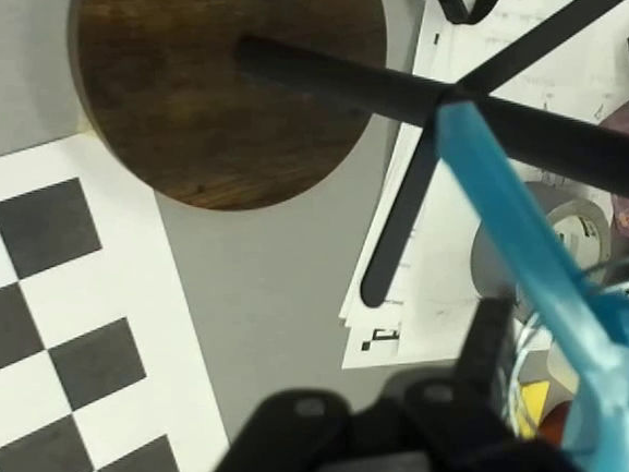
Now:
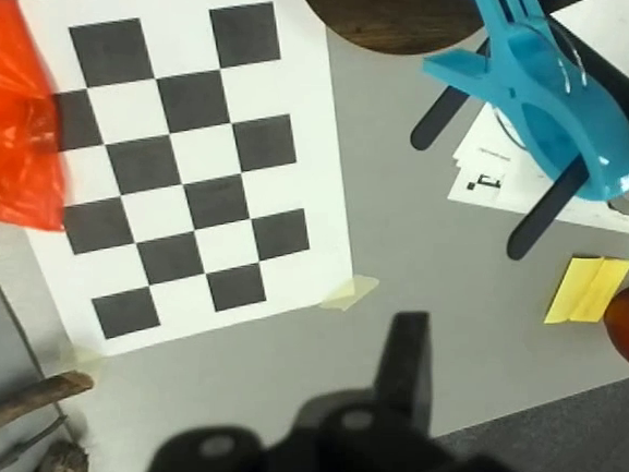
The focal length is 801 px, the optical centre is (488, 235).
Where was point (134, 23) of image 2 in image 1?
out of view
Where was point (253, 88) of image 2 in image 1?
[70, 296]
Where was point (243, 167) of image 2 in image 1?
[74, 404]
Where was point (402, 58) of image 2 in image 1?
[260, 212]
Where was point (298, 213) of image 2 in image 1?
[159, 442]
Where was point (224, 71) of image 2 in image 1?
[24, 282]
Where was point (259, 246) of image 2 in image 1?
out of view
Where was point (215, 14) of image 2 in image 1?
out of view
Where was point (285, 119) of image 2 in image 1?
[120, 325]
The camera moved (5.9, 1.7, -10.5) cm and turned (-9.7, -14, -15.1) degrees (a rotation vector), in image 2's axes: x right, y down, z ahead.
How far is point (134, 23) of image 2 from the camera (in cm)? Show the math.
Same point in image 1: out of view, so can't triangulate
Estimated depth ≈ 48.4 cm
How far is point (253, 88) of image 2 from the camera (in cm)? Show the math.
Same point in image 1: (70, 296)
Lens distortion: small
Without the rotation = (70, 296) rotated by (9.7, 14, 15.1) degrees = (306, 83)
Parallax in x = 306 - 253 = 53 px
Pixels from centre = 306 - 488 = -182 px
Depth = (focal length * move right - pixels from centre * move ahead) / parallax = (801 * 5.9 - (-182) * (-10.5)) / 53 = (4725.9 - 1911) / 53 = 2814.9 / 53 = 53.1 cm
